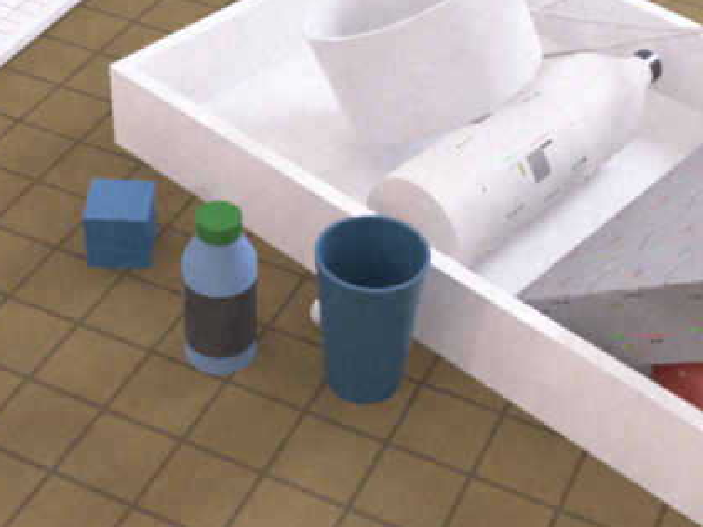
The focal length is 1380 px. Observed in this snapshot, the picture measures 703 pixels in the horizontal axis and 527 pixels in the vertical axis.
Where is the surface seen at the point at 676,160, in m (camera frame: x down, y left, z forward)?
(-0.086, -0.271, 1.142)

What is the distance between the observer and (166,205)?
1.071 metres

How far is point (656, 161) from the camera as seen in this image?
1.139 metres

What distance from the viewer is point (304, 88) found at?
1.195 metres

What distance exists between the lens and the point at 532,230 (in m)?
1.065

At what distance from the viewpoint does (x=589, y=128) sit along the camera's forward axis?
1.050 metres

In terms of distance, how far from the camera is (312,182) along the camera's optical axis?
0.982 m

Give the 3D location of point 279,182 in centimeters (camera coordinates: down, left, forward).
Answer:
(-5.9, 5.2, 99.7)

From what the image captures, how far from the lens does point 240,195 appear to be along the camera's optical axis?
3.410ft

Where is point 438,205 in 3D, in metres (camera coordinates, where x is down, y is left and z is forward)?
(-0.040, -0.060, 0.954)

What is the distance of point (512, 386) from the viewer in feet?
3.039

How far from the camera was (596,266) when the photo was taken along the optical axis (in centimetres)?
92.5
